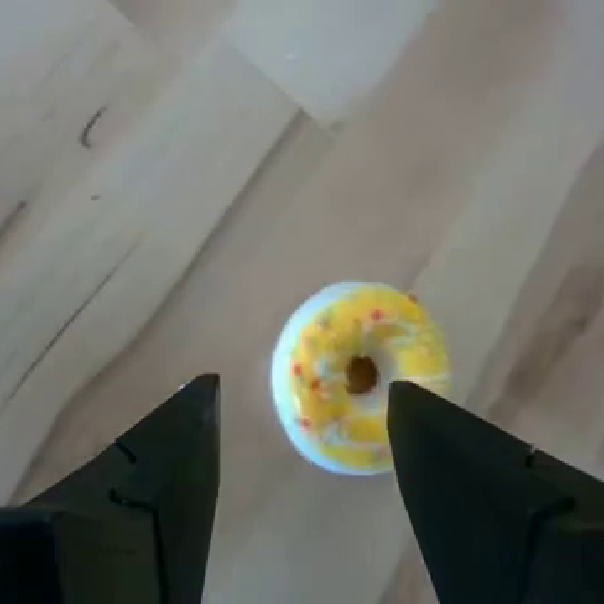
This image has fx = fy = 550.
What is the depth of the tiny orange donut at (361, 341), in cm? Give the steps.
Real size ~ 4.7 cm
Edge pixels: (297, 449), (413, 297)
Size in pixels = sqrt((413 - 297)**2 + (449 - 297)**2) = 191 px
Depth = focal length * real size / size in pixels = 550 * 4.7 / 191 = 13.5 cm
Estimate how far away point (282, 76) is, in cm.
14.1
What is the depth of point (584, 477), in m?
0.068
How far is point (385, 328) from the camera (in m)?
0.130
